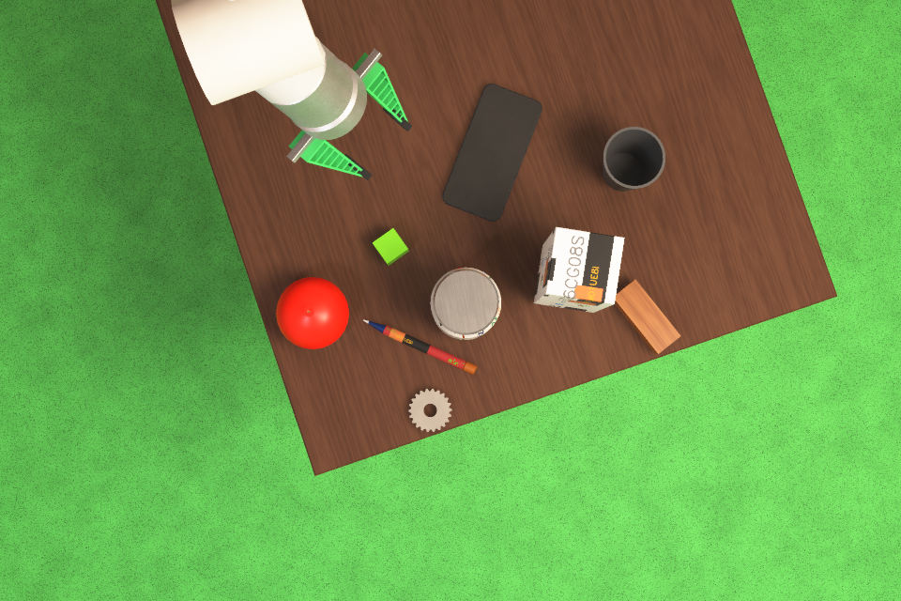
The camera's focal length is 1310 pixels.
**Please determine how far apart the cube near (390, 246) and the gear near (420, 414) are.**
0.20 metres

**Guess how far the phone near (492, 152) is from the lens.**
1.55 metres

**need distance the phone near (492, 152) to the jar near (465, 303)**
0.22 metres

